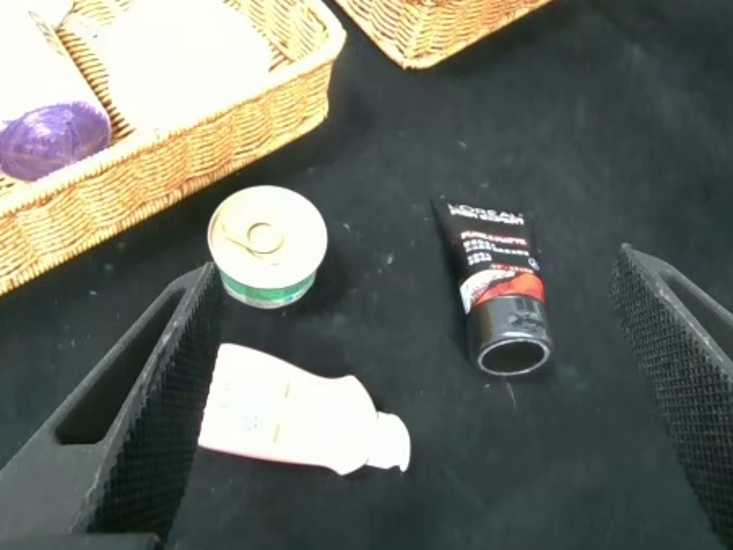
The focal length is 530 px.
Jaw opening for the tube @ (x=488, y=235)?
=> Around 49 mm, I'd say.
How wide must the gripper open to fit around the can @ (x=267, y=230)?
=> Probably around 63 mm.
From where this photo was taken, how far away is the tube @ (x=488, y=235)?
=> Depth: 341 mm.
